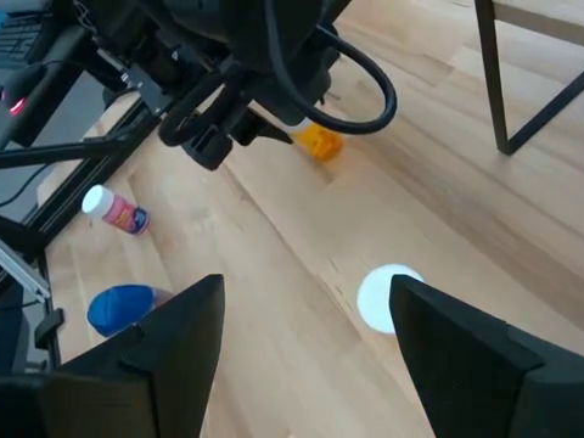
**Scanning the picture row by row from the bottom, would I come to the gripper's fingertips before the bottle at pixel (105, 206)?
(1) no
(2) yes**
(2) yes

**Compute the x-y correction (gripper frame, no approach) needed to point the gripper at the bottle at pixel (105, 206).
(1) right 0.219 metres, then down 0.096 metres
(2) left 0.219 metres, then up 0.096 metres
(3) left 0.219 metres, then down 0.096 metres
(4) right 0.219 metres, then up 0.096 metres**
(3) left 0.219 metres, then down 0.096 metres

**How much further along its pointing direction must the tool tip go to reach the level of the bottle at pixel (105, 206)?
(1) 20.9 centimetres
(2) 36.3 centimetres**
(2) 36.3 centimetres

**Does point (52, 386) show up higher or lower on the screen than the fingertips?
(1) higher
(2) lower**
(2) lower

